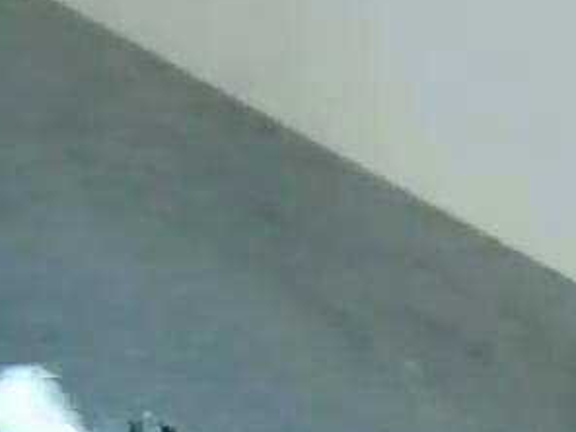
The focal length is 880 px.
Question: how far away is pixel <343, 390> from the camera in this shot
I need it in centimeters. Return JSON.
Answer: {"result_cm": 37.5}

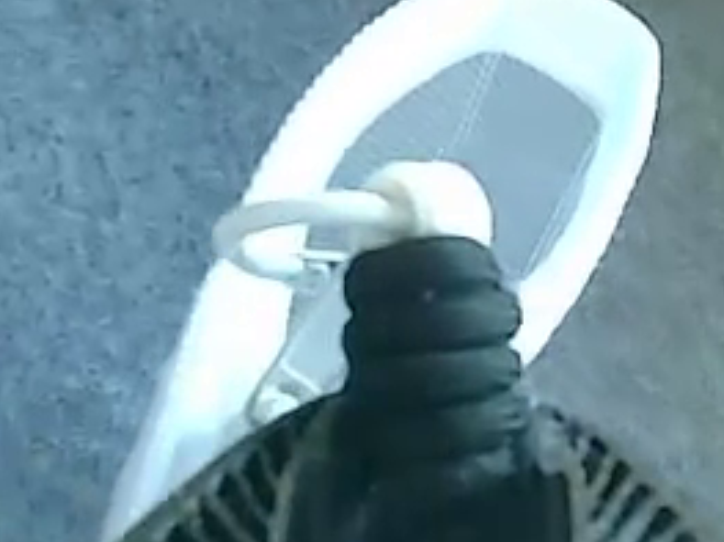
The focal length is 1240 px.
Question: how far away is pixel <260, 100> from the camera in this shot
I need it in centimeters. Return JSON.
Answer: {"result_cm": 40.7}

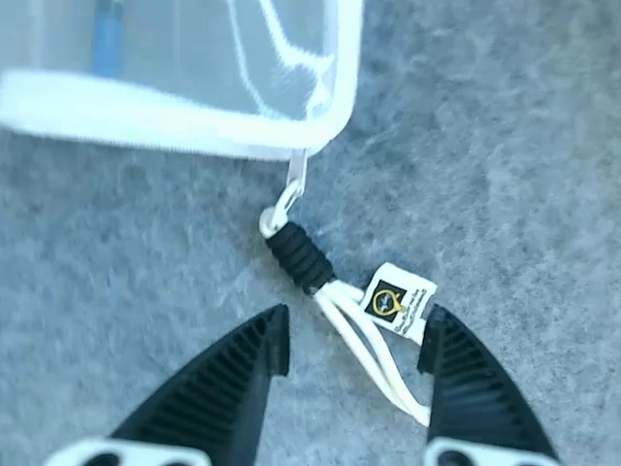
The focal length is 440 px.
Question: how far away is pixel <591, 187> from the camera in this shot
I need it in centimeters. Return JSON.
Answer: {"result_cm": 20.4}

